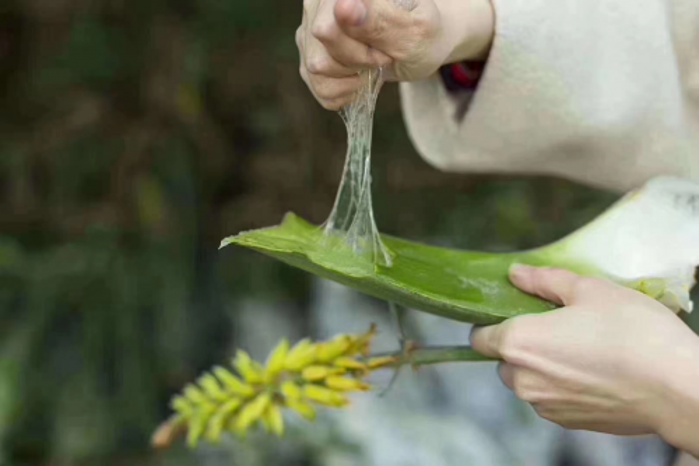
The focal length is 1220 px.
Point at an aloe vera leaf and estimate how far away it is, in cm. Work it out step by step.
Pixel: (408, 273)
Opposite edges: (227, 239), (551, 304)
Span in pixels = √((551 - 227)² + (304 - 239)²) = 330 px
Physical span ≈ 19.0 cm
Depth = focal length · physical span / span in pixels = 1220 · 19.0 / 330 = 70.2 cm
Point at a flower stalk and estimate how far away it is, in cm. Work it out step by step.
Pixel: (287, 385)
Opposite edges: (155, 433), (471, 349)
Span in pixels = √((471 - 155)² + (433 - 349)²) = 327 px
Physical span ≈ 21.5 cm
Depth = focal length · physical span / span in pixels = 1220 · 21.5 / 327 = 80.2 cm
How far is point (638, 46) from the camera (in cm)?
75.9
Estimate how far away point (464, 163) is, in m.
0.84
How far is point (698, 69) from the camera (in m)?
0.79
